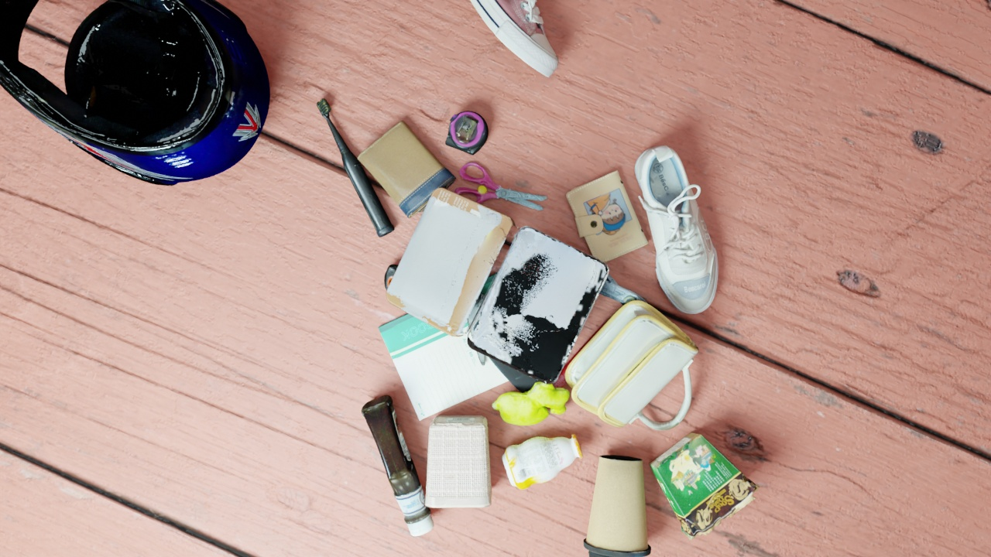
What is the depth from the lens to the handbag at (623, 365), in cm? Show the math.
Edge pixels: (678, 327), (602, 420)
Physical size across the view ~ 16.6 cm
Size in pixels = sqrt((678 - 602)**2 + (420 - 327)**2) = 120 px
Focal length ~ 710 px
Depth = focal length * physical size / size in pixels = 710 * 16.6 / 120 = 98.2 cm
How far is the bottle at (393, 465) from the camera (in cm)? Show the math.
Edge pixels: (374, 398), (426, 533)
Physical size across the view ~ 20.2 cm
Size in pixels = sqrt((426 - 374)**2 + (533 - 398)**2) = 145 px
Depth = focal length * physical size / size in pixels = 710 * 20.2 / 145 = 98.9 cm
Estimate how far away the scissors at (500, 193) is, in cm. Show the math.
Edge pixels: (459, 174), (542, 208)
Physical size across the view ~ 12.8 cm
Size in pixels = sqrt((542 - 459)**2 + (208 - 174)**2) = 90 px
Depth = focal length * physical size / size in pixels = 710 * 12.8 / 90 = 101.0 cm
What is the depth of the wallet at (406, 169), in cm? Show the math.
Edge pixels: (373, 142), (426, 203)
Physical size across the view ~ 11.5 cm
Size in pixels = sqrt((426 - 373)**2 + (203 - 142)**2) = 81 px
Depth = focal length * physical size / size in pixels = 710 * 11.5 / 81 = 100.8 cm
